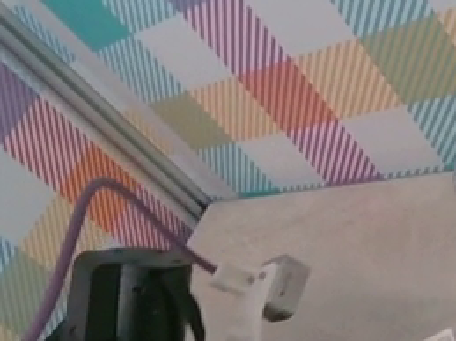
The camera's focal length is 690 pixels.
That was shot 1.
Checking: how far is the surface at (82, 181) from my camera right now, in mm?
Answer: 946 mm.
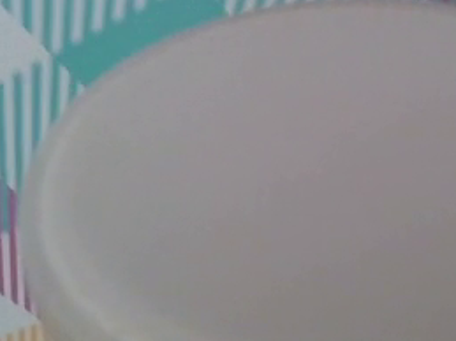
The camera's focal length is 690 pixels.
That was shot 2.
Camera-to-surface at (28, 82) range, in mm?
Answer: 376 mm.
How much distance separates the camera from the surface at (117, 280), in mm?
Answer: 68 mm.
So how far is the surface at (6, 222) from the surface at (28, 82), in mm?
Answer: 117 mm.
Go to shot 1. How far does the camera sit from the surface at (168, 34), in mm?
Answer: 781 mm.
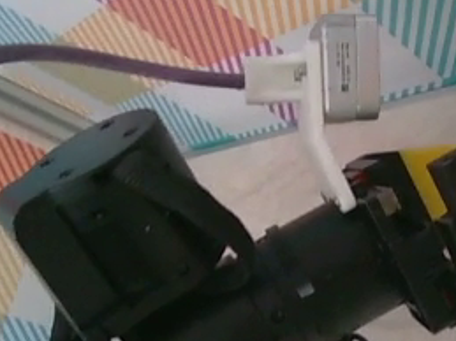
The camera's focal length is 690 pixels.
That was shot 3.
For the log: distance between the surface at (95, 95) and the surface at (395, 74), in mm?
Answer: 327 mm.
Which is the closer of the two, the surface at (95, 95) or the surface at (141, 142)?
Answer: The surface at (141, 142).
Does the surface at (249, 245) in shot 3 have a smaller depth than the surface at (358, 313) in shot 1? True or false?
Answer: True.
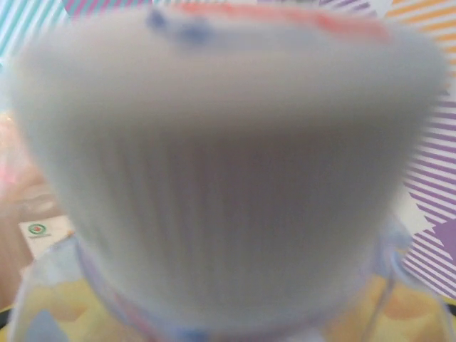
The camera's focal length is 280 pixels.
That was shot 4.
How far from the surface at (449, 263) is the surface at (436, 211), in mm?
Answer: 48 mm.
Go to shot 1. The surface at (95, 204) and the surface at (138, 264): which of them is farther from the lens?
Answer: The surface at (95, 204).
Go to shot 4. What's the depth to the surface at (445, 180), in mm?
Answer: 231 mm.
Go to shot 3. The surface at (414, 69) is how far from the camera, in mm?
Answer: 465 mm.
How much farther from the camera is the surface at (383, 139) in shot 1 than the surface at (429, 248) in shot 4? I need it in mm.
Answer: 475 mm.
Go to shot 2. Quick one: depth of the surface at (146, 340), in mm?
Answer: 63 mm.
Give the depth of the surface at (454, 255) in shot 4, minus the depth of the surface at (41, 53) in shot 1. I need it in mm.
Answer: -669 mm.
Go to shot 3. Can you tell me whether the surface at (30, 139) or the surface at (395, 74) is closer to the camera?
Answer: The surface at (395, 74).
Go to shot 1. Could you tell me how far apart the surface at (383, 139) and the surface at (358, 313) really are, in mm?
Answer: 200 mm.
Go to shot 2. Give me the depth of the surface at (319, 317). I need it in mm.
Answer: 62 mm.
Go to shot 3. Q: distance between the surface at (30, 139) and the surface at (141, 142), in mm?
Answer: 539 mm.
